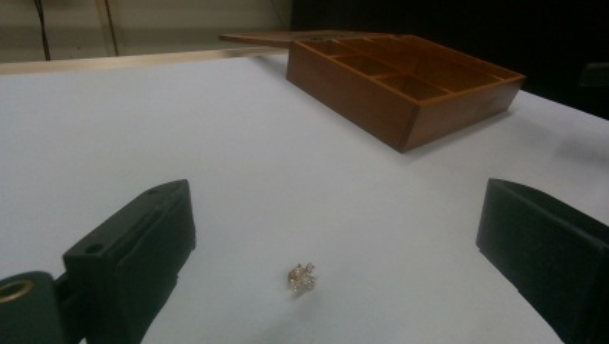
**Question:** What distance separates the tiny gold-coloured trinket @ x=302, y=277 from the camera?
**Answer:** 170mm

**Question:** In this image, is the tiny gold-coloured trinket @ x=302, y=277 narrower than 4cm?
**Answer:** yes

